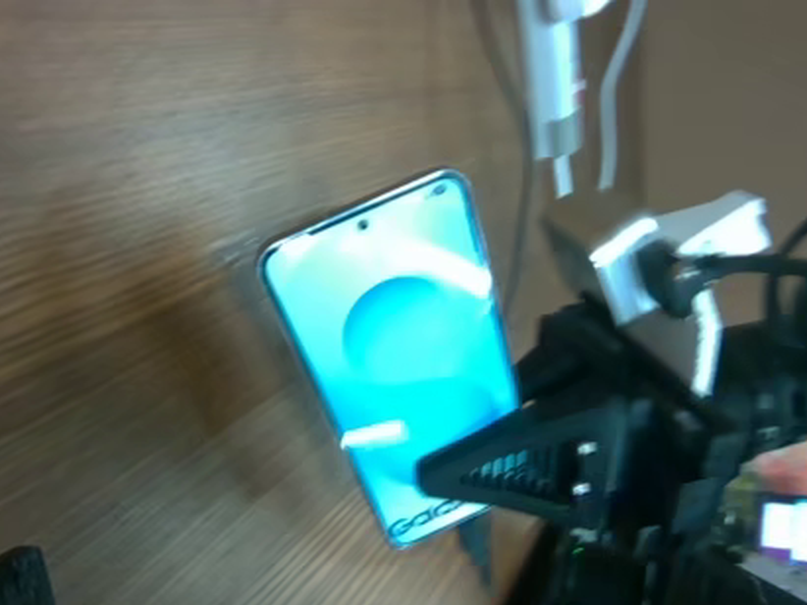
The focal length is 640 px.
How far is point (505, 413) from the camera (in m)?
0.240
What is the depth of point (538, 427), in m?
0.231
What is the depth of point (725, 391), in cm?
24.0
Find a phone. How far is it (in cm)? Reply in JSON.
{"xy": [376, 277], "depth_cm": 20.7}
